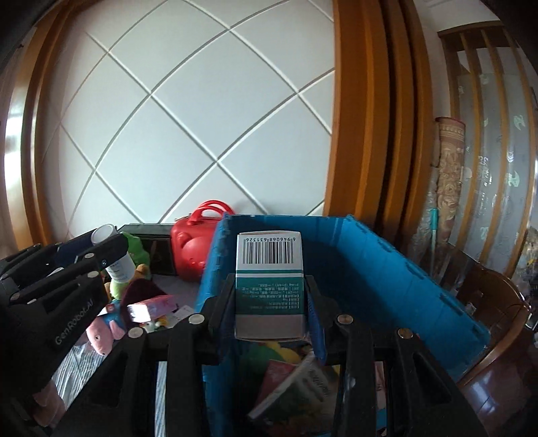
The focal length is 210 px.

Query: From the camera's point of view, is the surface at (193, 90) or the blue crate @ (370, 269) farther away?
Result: The surface at (193, 90).
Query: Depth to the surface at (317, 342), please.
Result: 0.074 m.
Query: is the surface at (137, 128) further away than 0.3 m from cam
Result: Yes.
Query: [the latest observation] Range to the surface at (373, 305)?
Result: 0.450 m.
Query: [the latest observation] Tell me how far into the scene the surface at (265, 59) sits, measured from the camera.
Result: 0.620 m.
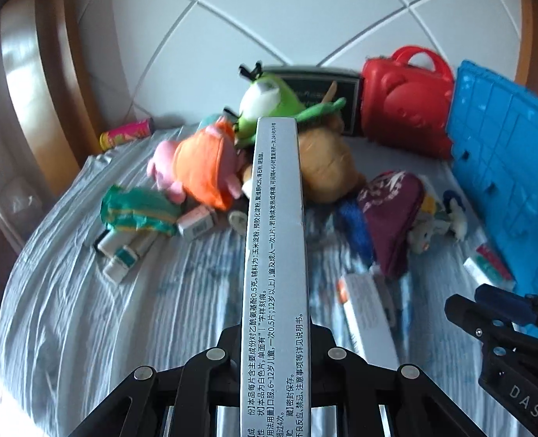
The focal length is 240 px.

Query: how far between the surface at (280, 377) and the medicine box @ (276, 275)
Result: 0.032 m.
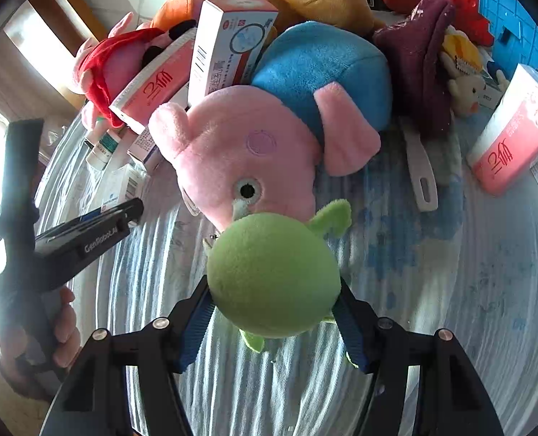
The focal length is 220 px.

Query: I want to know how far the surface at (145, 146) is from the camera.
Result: 0.154 m.
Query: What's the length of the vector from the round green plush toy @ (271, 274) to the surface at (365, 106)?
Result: 0.105 m.
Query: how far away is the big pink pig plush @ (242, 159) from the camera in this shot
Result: 0.103 m.
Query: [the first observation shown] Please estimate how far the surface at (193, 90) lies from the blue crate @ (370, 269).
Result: 0.861 m.
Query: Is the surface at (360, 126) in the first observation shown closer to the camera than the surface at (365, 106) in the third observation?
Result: No.
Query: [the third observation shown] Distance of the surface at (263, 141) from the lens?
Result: 0.105 m.
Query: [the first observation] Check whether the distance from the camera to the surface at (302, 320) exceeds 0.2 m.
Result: No.
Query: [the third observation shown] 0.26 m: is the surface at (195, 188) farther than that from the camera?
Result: No.
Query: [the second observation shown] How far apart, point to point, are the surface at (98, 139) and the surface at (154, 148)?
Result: 0.301 m.
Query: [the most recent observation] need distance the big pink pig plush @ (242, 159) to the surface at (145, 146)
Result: 0.107 m.
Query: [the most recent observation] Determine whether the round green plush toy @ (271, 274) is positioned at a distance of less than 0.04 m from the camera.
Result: No.
